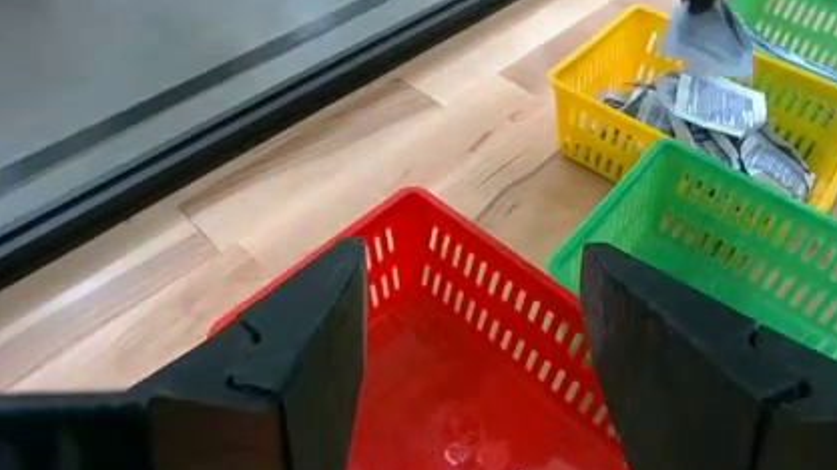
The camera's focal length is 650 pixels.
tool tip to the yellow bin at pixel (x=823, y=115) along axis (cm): 26.4
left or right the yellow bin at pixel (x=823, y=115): right
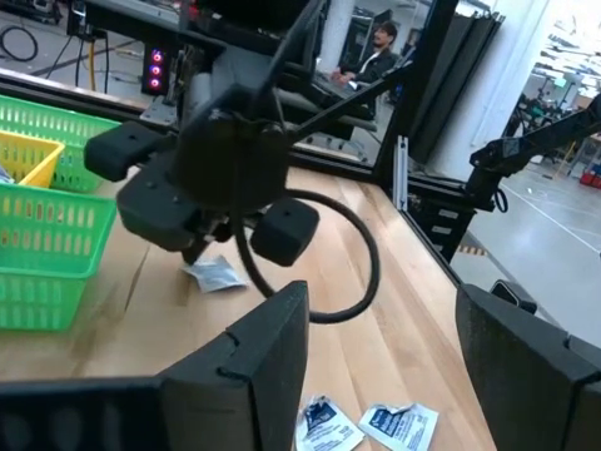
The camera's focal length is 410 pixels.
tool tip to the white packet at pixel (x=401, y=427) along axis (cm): 12.9
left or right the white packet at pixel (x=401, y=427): right
